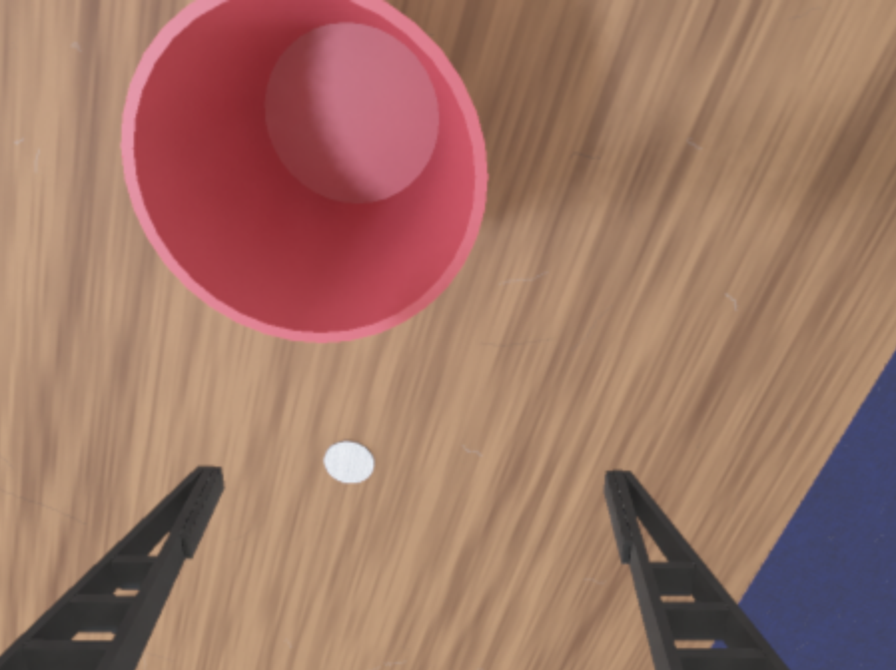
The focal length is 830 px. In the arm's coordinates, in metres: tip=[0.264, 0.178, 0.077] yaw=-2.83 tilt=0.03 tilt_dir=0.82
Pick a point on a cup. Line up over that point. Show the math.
Cup: pixel (304, 164)
Spot straight below the gripper: (449, 242)
Gap right in the image ≈ -0.049 m
Gap up in the image ≈ 0.028 m
Image right, in the arm's axes = (cos(yaw), sin(yaw)) = (cos(-2.83), sin(-2.83)) = (-0.952, -0.307)
Image up, in the arm's axes = (-sin(yaw), cos(yaw)) = (0.307, -0.952)
Move = gap right × image right + gap up × image up = -0.049 × (-0.952, -0.307) + 0.028 × (0.307, -0.952) = (0.055, -0.012) m
Target = tip + move = (0.264, 0.178) + (0.055, -0.012) = (0.319, 0.166) m
Distance to move = √(0.055² + (-0.012)²) = 0.056 m
Lined up before moving (within 0.02 m)? 0.056 ≥ 0.02, so no
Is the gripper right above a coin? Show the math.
Coin: pixel (350, 461)
Spot straight below the gripper: (449, 242)
Gap right in the image ≈ -0.041 m
Gap up in the image ≈ -0.095 m
Image right, in the arm's axes = (cos(yaw), sin(yaw)) = (cos(-2.83), sin(-2.83)) = (-0.952, -0.307)
Image up, in the arm's axes = (-sin(yaw), cos(yaw)) = (0.307, -0.952)
Move = gap right × image right + gap up × image up = -0.041 × (-0.952, -0.307) + (-0.095) × (0.307, -0.952) = (0.010, 0.103) m
Target = tip + move = (0.264, 0.178) + (0.010, 0.103) = (0.274, 0.281) m
Distance to move = √(0.010² + 0.103²) = 0.103 m
Lined up (within 0.02 m)? 0.103 ≥ 0.02, so no
